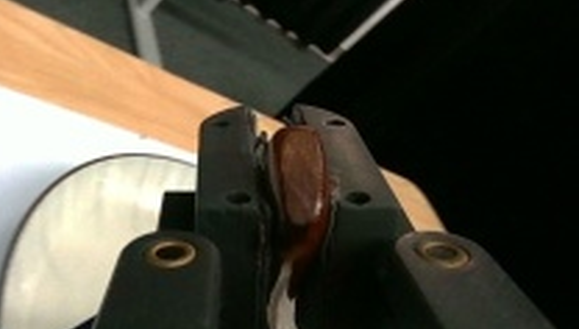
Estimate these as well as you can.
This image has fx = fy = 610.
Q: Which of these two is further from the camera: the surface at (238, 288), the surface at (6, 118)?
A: surface at (6, 118)
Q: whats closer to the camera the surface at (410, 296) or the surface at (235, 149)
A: surface at (410, 296)
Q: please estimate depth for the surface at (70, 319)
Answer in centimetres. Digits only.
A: 18.9
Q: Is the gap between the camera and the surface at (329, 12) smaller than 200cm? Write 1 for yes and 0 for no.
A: 0
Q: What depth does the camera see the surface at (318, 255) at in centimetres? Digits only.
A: 8.4
